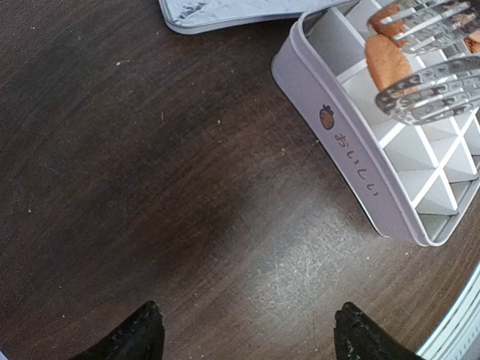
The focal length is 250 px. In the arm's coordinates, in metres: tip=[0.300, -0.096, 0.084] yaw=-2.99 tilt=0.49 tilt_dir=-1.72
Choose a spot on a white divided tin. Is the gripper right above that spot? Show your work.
White divided tin: pixel (412, 175)
Spot straight below the gripper: (231, 268)
Gap right in the picture ≈ 0.131 m
Gap up in the picture ≈ 0.066 m
Picture right, in the arm's axes = (cos(yaw), sin(yaw)) = (cos(-2.99), sin(-2.99)) = (-0.989, -0.151)
Picture up, in the arm's axes = (-sin(yaw), cos(yaw)) = (0.151, -0.989)
Move = gap right * picture right + gap up * picture up = 0.131 * (-0.989, -0.151) + 0.066 * (0.151, -0.989) = (-0.120, -0.085) m
Goal = tip + move = (0.300, -0.096) + (-0.120, -0.085) = (0.180, -0.181) m
Distance to move = sqrt((-0.120)^2 + (-0.085)^2) = 0.147 m
Lined up (within 0.02 m)? 0.147 >= 0.02, so no
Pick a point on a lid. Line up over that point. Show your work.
Lid: pixel (187, 16)
Spot straight below the gripper: (231, 268)
Gap right in the picture ≈ -0.039 m
Gap up in the picture ≈ 0.187 m
Picture right, in the arm's axes = (cos(yaw), sin(yaw)) = (cos(-2.99), sin(-2.99)) = (-0.989, -0.151)
Picture up, in the arm's axes = (-sin(yaw), cos(yaw)) = (0.151, -0.989)
Move = gap right * picture right + gap up * picture up = -0.039 * (-0.989, -0.151) + 0.187 * (0.151, -0.989) = (0.067, -0.179) m
Goal = tip + move = (0.300, -0.096) + (0.067, -0.179) = (0.367, -0.275) m
Distance to move = sqrt(0.067^2 + (-0.179)^2) = 0.191 m
Already lined up (within 0.02 m)? 0.191 >= 0.02, so no
